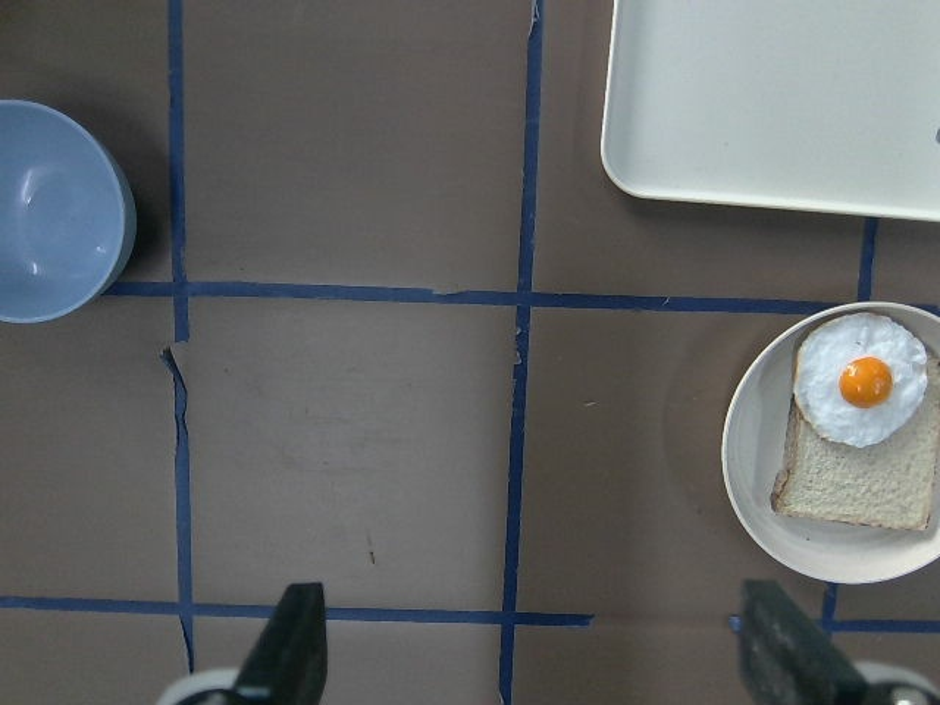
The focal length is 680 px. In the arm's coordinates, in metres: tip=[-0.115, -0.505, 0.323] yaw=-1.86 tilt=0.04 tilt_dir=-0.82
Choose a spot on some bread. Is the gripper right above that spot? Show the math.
Bread: pixel (876, 485)
Spot straight below the gripper: (486, 397)
Gap right in the image: about 0.274 m
Gap up in the image: about -0.067 m
Image right, in the arm's axes = (cos(yaw), sin(yaw)) = (cos(-1.86), sin(-1.86)) = (-0.285, -0.958)
Image up, in the arm's axes = (-sin(yaw), cos(yaw)) = (0.958, -0.285)
Move = gap right * image right + gap up * image up = 0.274 * (-0.285, -0.958) + (-0.067) * (0.958, -0.285) = (-0.142, -0.243) m
New position = tip + move = (-0.115, -0.505) + (-0.142, -0.243) = (-0.257, -0.748) m
Distance to move = sqrt((-0.142)^2 + (-0.243)^2) = 0.281 m
Lined up (within 0.02 m)? 0.281 >= 0.02, so no
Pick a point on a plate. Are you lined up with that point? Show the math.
Plate: pixel (830, 551)
Spot straight below the gripper: (486, 397)
Gap right in the image: about 0.249 m
Gap up in the image: about -0.119 m
Image right, in the arm's axes = (cos(yaw), sin(yaw)) = (cos(-1.86), sin(-1.86)) = (-0.285, -0.958)
Image up, in the arm's axes = (-sin(yaw), cos(yaw)) = (0.958, -0.285)
Move = gap right * image right + gap up * image up = 0.249 * (-0.285, -0.958) + (-0.119) * (0.958, -0.285) = (-0.185, -0.205) m
New position = tip + move = (-0.115, -0.505) + (-0.185, -0.205) = (-0.300, -0.710) m
Distance to move = sqrt((-0.185)^2 + (-0.205)^2) = 0.276 m
Lined up (within 0.02 m)? 0.276 >= 0.02, so no
